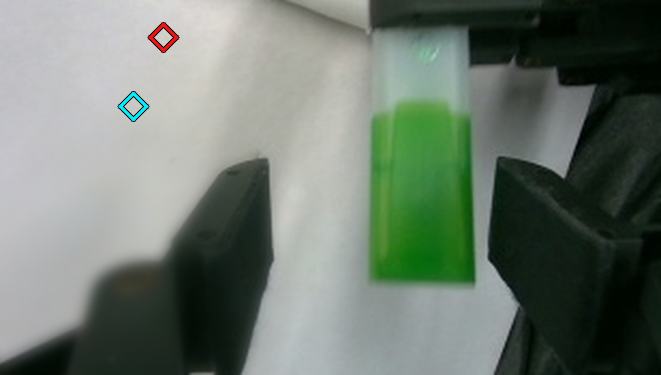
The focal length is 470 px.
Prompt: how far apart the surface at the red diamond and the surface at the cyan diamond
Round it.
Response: 1 in.

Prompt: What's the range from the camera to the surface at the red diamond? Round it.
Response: 7 in.

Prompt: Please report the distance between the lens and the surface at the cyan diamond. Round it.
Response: 6 in.

